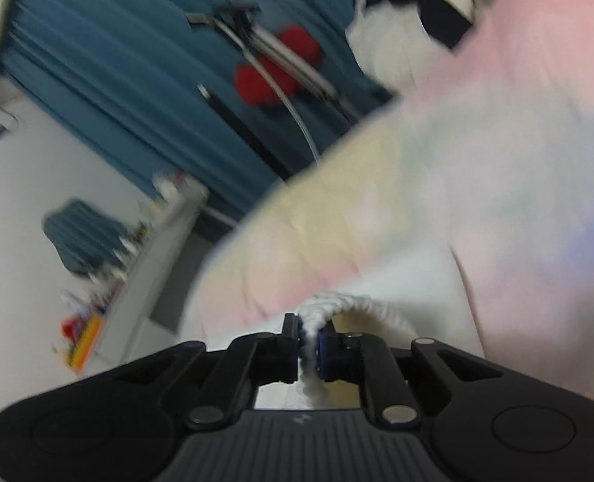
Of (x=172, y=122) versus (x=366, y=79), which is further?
(x=172, y=122)

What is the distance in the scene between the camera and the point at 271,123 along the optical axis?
157.0 centimetres

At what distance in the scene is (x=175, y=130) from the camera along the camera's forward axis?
175.4cm

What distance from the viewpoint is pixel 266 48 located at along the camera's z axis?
1.102 meters

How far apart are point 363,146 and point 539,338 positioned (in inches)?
13.79

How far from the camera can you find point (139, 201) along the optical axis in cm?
209.6

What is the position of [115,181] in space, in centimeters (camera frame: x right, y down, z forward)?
(-126.8, -42.0, 202.6)

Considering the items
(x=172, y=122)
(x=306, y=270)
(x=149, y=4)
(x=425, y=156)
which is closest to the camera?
(x=425, y=156)

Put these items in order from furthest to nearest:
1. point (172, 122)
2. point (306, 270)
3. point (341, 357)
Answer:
point (172, 122) → point (306, 270) → point (341, 357)

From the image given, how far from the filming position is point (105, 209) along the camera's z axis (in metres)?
1.892

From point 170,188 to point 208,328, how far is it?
61.67 inches

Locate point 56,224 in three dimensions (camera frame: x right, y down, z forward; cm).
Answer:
(-143.4, -10.2, 158.4)

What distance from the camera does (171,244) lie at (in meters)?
1.602

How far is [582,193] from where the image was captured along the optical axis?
158 millimetres

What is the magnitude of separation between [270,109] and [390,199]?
1331 mm

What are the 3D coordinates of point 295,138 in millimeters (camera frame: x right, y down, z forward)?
(-9, -519, 1607)

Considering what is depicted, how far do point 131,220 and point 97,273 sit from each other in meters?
0.471

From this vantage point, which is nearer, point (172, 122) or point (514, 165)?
point (514, 165)

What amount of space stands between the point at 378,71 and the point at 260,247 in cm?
64.6

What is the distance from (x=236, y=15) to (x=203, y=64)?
1.888 feet

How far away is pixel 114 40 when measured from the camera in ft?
4.356

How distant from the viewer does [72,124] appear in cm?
180.1

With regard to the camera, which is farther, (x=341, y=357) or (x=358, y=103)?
(x=358, y=103)
